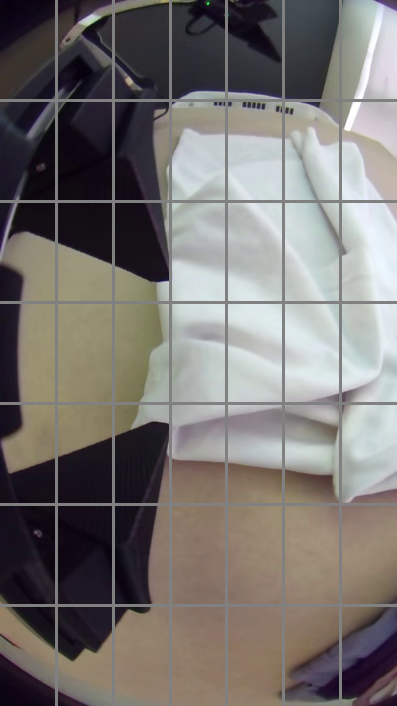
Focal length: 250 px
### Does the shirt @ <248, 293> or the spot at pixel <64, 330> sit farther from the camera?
The spot at pixel <64, 330>

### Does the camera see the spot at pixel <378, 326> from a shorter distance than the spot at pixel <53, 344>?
Yes

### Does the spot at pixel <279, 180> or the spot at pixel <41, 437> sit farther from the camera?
The spot at pixel <279, 180>

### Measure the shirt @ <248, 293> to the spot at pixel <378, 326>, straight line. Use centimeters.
9.4 centimetres

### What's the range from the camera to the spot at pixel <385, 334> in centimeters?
15.0 centimetres

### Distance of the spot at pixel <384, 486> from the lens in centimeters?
13.0 centimetres

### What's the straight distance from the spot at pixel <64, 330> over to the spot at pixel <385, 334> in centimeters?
25.5 centimetres

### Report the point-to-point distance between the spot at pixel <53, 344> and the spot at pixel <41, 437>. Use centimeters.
8.1 centimetres

